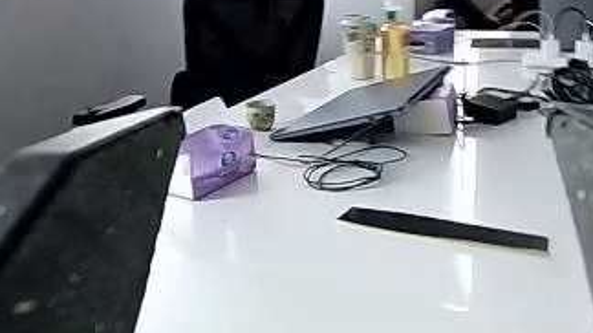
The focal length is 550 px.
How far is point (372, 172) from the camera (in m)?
0.74
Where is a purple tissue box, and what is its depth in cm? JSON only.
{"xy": [218, 154], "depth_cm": 69.0}
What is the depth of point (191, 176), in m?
0.66
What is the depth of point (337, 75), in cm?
132.2
